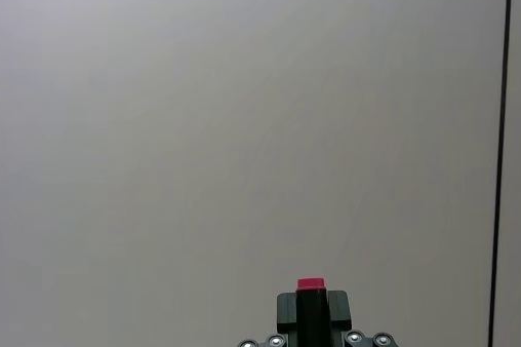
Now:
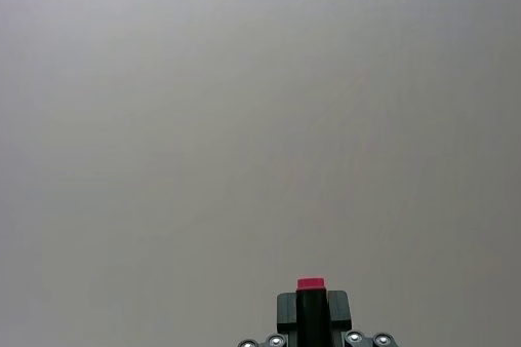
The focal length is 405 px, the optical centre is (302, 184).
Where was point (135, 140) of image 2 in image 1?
[94, 153]
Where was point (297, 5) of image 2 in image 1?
[250, 22]
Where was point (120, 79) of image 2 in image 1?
[76, 91]
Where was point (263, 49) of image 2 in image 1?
[216, 66]
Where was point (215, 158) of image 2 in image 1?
[173, 173]
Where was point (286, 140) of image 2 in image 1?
[240, 157]
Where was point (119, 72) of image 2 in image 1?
[75, 84]
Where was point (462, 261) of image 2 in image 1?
[405, 277]
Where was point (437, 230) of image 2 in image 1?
[382, 248]
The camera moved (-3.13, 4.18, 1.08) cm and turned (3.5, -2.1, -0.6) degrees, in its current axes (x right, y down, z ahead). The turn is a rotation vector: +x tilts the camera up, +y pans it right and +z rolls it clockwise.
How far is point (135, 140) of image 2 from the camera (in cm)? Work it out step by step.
In image 1: (94, 153)
Lens distortion: small
Without the rotation = (94, 153) rotated by (-3.5, 2.1, 0.6) degrees = (113, 176)
Disparity in y = 176 − 140 = 36 px
Pixels from centre = 176 − 184 = -8 px
Depth = (focal length × move down − pixels from centre × move ahead) ÷ disparity = (405 × 4.18 − (-8) × 1.08) ÷ 36 = (1692.9 − (-8.64)) ÷ 36 = 1701.54 ÷ 36 = 47.3 cm
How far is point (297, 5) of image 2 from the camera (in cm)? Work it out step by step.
In image 1: (250, 22)
Lens distortion: small
Without the rotation = (250, 22) rotated by (-3.5, 2.1, 0.6) degrees = (268, 50)
Disparity in y = 50 − 5 = 45 px
Pixels from centre = 50 − 184 = -134 px
Depth = (focal length × move down − pixels from centre × move ahead) ÷ disparity = (405 × 4.18 − (-134) × 1.08) ÷ 45 = (1692.9 − (-144.72)) ÷ 45 = 1837.62 ÷ 45 = 40.8 cm
